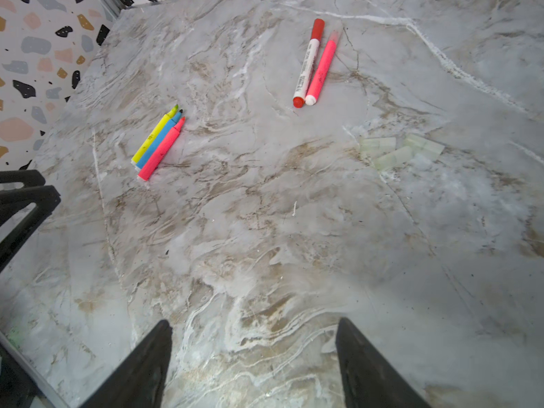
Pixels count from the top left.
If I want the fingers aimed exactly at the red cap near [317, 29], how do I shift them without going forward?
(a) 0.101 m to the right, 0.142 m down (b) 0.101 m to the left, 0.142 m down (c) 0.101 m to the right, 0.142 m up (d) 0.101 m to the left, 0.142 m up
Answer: c
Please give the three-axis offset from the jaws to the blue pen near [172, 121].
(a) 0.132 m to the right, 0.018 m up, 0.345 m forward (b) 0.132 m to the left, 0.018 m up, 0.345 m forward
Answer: b
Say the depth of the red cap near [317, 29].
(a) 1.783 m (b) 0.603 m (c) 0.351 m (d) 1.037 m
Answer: c
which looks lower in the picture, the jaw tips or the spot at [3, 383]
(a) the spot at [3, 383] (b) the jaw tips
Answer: a
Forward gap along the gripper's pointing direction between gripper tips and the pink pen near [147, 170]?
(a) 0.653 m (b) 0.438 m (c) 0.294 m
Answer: c
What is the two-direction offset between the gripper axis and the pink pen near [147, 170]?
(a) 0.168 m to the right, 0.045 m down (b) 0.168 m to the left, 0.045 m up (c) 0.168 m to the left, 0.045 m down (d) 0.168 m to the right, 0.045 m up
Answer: c
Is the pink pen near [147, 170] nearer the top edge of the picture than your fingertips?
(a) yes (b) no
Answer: a
